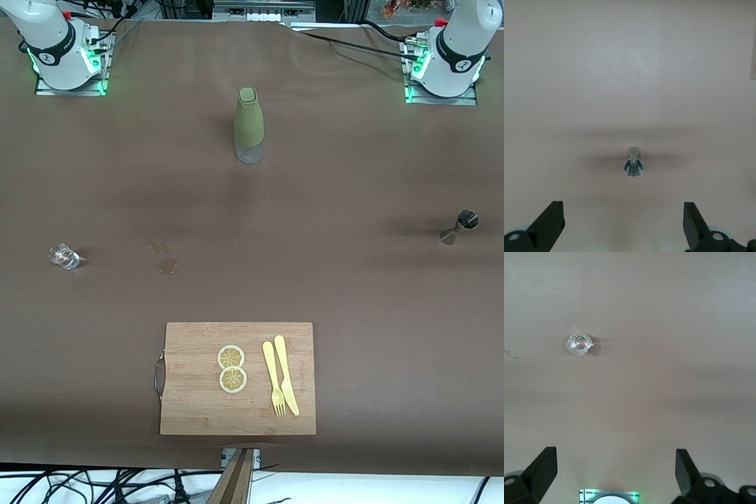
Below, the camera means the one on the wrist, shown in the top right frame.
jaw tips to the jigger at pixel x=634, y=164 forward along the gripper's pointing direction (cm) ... 33.8
